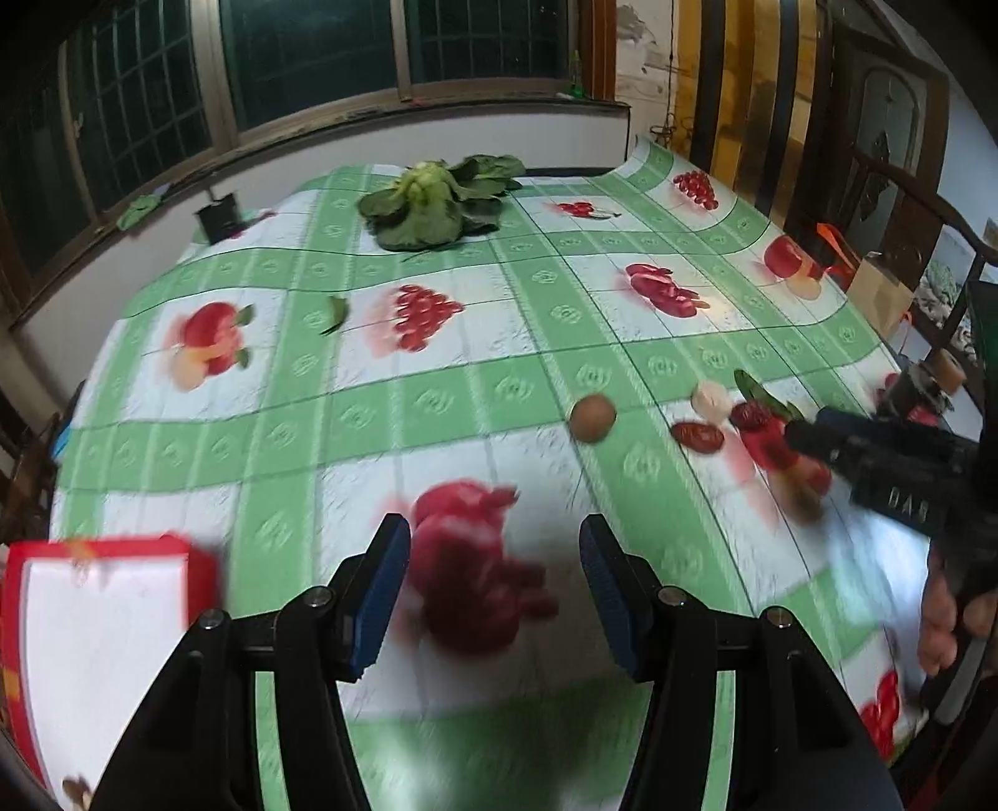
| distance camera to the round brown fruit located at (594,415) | 7 in |
